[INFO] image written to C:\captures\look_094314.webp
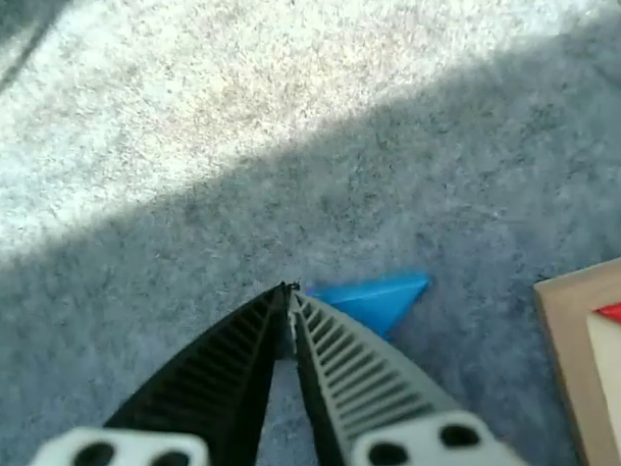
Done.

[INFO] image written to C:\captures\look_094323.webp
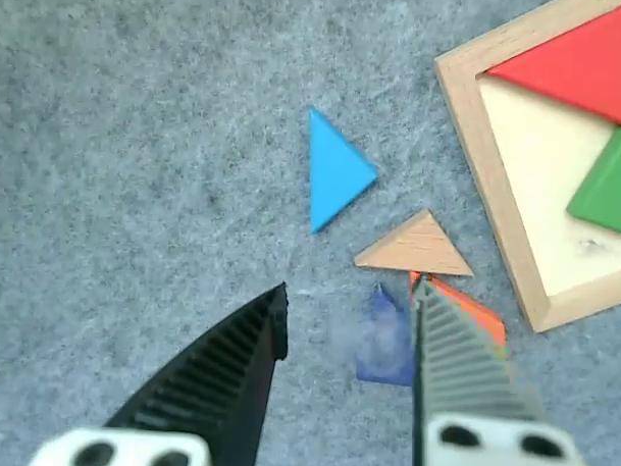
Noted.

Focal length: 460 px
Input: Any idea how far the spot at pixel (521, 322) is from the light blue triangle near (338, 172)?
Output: Estimated: 109 millimetres.
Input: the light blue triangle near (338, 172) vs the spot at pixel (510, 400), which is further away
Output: The light blue triangle near (338, 172) is deeper.
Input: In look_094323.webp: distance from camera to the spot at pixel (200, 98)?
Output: About 163 millimetres.
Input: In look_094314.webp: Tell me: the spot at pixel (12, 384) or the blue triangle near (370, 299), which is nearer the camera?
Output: Looks like the blue triangle near (370, 299).
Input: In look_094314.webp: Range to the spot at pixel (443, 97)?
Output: I'd say 126 millimetres.
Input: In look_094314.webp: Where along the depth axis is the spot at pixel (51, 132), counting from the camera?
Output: About 140 millimetres.
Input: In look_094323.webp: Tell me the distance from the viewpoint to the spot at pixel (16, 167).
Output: The camera is 177 millimetres from the spot at pixel (16, 167).
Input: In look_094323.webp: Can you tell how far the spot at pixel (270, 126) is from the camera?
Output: 167 millimetres or so.
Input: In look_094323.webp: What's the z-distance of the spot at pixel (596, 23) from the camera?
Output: The depth is 142 millimetres.
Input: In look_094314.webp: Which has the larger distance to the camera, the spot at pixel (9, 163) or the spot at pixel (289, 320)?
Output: Probably the spot at pixel (9, 163).
